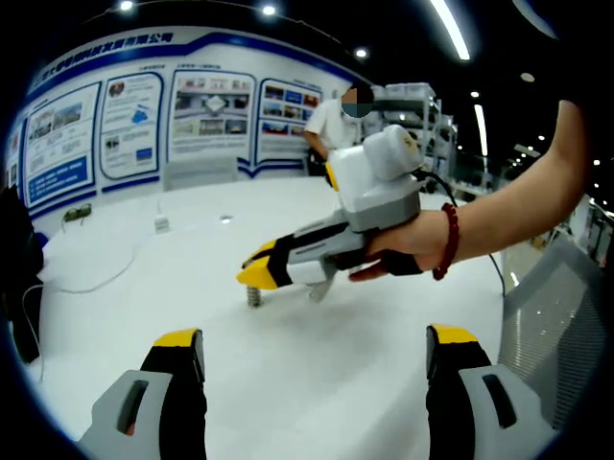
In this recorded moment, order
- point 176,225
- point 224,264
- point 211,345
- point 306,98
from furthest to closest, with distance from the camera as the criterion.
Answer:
1. point 306,98
2. point 176,225
3. point 224,264
4. point 211,345

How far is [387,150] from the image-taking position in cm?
12.2

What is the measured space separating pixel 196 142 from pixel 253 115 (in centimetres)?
73.1

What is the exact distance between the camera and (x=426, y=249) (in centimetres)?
15.5

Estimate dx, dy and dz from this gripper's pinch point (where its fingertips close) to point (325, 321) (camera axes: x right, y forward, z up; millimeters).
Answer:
(12, 96, -37)

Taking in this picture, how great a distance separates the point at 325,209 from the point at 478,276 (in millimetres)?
468

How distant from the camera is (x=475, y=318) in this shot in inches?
7.78

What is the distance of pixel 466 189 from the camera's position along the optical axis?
13.157 feet

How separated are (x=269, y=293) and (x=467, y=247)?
8.99 inches

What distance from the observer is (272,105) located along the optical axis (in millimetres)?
2077

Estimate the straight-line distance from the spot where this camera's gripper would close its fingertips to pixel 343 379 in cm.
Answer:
7.6

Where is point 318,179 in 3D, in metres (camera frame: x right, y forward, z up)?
(0.050, 1.308, 0.366)

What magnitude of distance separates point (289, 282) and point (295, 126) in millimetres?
2661

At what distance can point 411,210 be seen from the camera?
0.146 meters

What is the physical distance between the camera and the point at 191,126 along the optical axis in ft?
5.193

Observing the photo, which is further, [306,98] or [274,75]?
[306,98]

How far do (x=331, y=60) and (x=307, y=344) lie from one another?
348.9cm

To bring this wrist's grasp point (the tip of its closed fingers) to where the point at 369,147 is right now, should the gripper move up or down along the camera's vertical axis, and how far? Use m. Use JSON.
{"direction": "up", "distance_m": 0.119}

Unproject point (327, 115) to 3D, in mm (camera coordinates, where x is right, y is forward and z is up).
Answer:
(132, 1446, 972)

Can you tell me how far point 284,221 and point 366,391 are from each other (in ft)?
1.381

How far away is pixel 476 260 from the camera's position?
36.5cm

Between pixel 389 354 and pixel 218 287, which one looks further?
pixel 218 287

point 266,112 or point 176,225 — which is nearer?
point 176,225

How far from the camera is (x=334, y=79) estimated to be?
2.442 m

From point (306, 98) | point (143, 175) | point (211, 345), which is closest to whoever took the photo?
point (211, 345)

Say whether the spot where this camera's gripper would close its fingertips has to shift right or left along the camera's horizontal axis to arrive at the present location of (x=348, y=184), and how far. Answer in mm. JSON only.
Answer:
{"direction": "right", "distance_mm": 23}

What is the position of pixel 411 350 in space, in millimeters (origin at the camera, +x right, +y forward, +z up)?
(104, 169, -120)
